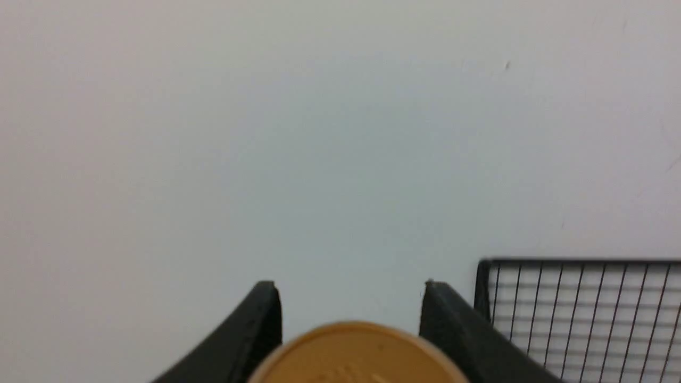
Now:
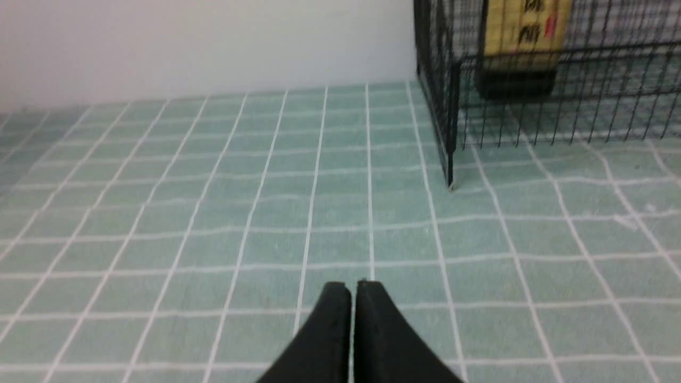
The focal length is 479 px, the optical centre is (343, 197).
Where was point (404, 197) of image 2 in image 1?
out of view
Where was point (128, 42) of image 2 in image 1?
out of view
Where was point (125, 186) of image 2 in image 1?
out of view
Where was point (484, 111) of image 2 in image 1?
out of view
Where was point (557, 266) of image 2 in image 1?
out of view
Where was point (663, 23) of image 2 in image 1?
out of view
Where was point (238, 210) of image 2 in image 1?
out of view
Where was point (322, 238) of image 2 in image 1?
out of view
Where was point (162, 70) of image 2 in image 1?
out of view
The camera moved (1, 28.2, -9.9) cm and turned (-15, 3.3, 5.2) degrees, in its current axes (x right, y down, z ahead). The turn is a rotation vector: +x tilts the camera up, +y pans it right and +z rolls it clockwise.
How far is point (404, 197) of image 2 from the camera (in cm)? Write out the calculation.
In image 1: out of view, so can't triangulate
Depth ≈ 40.0 cm
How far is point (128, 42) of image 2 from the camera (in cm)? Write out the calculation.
In image 1: out of view, so can't triangulate
Depth ≈ 54.6 cm
